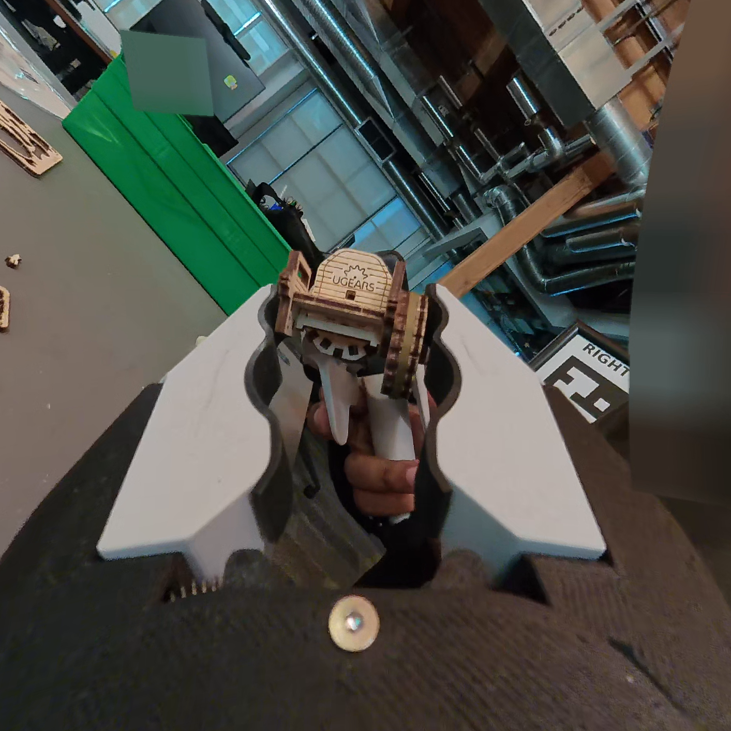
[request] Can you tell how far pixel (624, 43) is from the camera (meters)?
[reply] 2.678 m
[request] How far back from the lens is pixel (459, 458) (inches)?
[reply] 3.1 in
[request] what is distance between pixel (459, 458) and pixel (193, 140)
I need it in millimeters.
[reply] 469 mm
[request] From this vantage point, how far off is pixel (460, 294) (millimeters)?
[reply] 2953 mm
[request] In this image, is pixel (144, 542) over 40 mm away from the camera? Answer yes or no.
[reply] Yes
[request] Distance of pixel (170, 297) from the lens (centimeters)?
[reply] 35.4 cm
